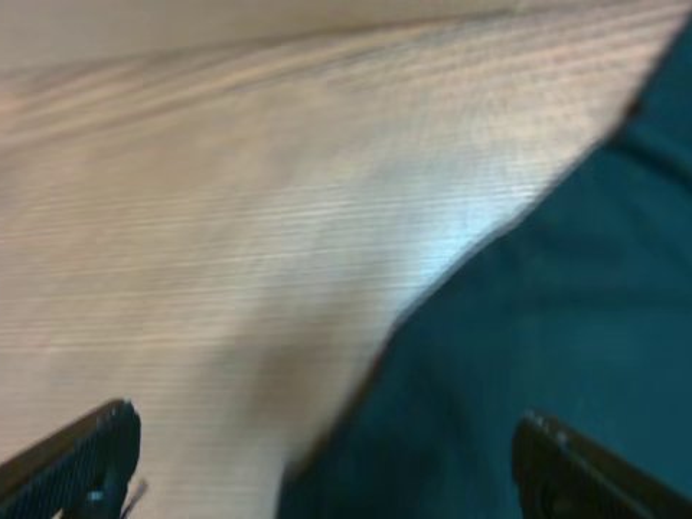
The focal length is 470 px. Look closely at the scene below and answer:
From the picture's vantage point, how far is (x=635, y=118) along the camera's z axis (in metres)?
0.227

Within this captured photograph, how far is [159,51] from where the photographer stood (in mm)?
240

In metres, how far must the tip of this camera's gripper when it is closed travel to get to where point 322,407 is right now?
0.135

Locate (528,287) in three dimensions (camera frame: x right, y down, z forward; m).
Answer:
(0.085, 0.013, 0.222)

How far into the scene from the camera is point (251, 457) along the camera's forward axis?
224 millimetres

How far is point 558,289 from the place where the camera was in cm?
22.0

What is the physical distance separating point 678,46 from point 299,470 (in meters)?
0.273

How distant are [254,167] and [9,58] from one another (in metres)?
0.140

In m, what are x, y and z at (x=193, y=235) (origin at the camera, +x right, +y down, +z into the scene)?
(-0.080, -0.012, 0.243)

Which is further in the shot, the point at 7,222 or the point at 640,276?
the point at 7,222

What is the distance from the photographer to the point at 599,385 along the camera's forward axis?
21.3 cm

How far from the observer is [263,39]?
9.47 inches

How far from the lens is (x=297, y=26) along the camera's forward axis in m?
0.233

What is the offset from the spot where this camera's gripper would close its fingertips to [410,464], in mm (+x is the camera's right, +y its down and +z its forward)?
(34, 61, 122)

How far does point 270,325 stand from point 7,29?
189 millimetres

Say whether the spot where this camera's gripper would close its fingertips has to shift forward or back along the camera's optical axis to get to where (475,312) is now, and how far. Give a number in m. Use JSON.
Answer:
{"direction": "forward", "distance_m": 0.128}

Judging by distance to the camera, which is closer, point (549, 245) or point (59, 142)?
point (549, 245)

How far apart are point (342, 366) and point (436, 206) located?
0.090m

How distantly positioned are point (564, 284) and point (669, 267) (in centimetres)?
4.7

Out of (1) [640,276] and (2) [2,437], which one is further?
(2) [2,437]

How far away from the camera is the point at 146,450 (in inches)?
9.06

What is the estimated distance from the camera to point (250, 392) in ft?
0.751

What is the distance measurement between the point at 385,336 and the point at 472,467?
70 mm

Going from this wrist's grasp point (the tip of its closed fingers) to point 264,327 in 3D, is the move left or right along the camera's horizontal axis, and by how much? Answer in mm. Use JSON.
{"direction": "left", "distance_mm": 36}

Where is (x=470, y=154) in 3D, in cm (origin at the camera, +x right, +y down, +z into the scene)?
(6.1, -5.1, 23.3)
